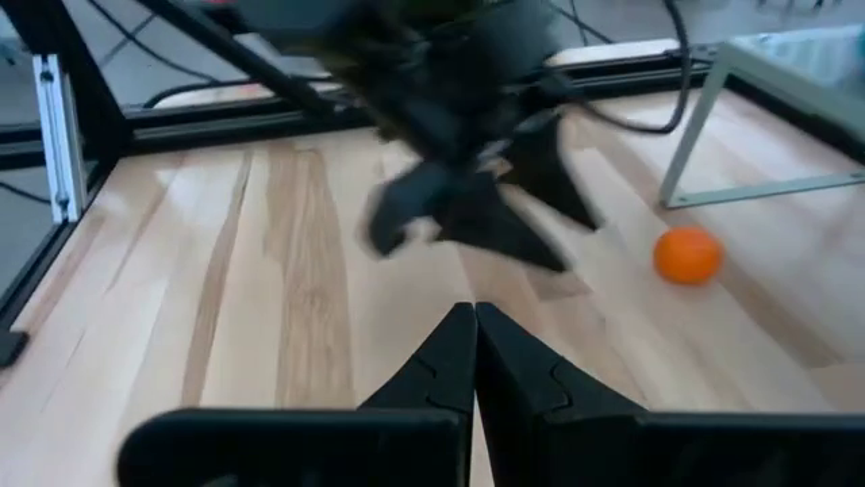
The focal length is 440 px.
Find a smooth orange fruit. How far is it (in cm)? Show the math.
Location: (689, 250)
Edges: (689, 227), (689, 284)
Span in the image = 284 - 227 = 57 px
True span ≈ 4.0 cm
Depth = focal length · true span / span in the image = 440 · 4.0 / 57 = 30.9 cm
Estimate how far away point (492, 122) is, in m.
0.246
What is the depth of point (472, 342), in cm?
8.1
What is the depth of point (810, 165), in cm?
41.8
